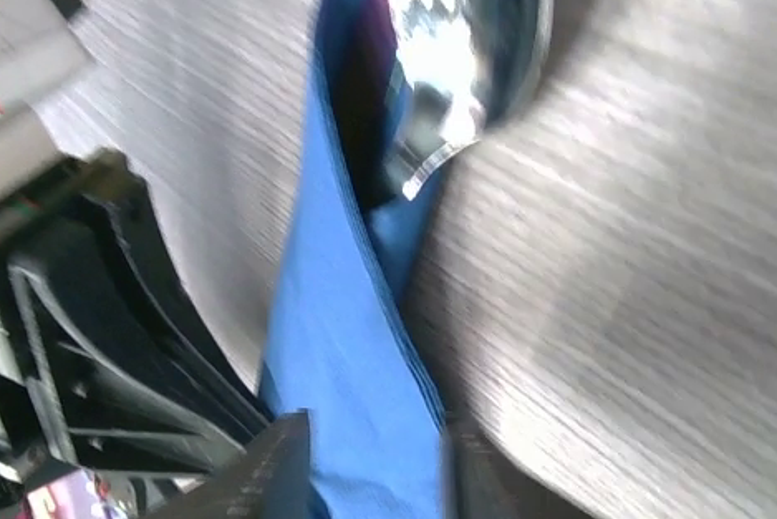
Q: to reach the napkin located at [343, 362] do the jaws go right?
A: no
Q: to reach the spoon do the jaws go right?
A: yes
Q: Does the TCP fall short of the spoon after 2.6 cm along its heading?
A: yes
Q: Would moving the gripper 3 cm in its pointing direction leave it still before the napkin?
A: yes
